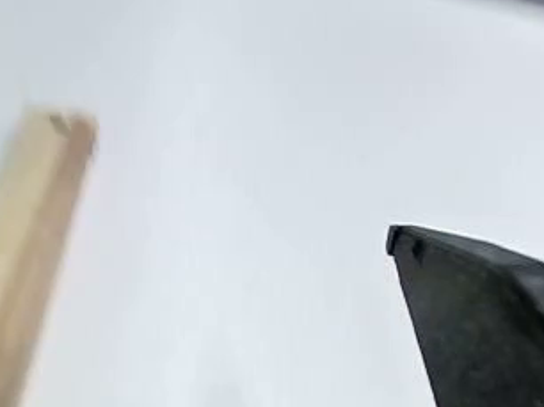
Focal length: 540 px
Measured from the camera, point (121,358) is 15 cm away.
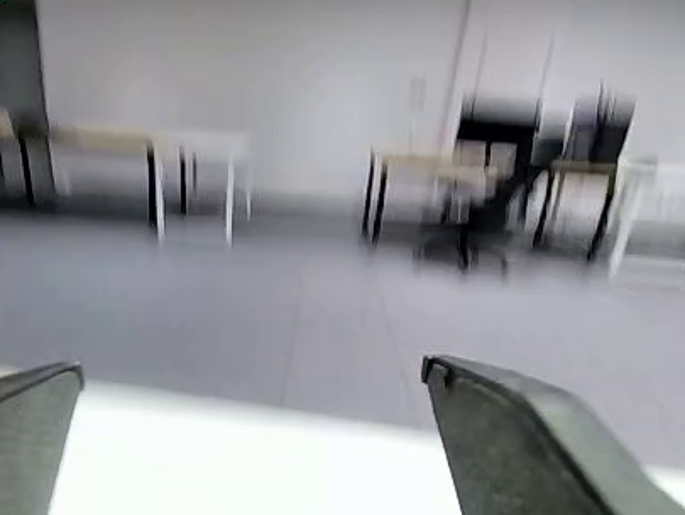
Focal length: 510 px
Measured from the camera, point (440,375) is 10 cm away.
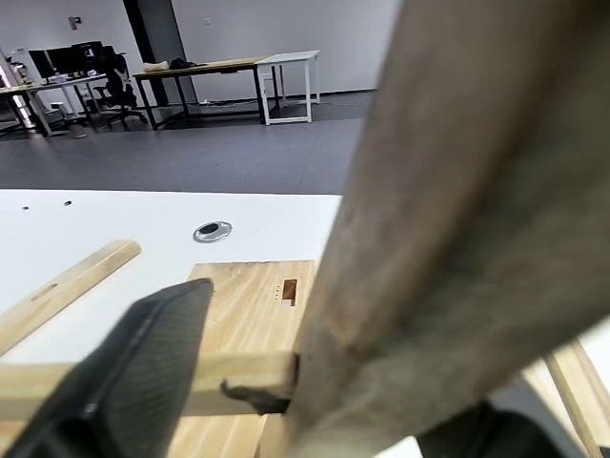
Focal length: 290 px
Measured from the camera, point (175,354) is 7 cm away.
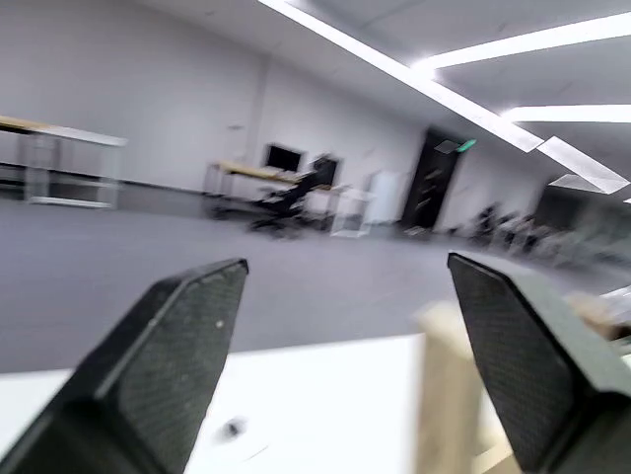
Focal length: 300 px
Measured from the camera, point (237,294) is 9 cm away.
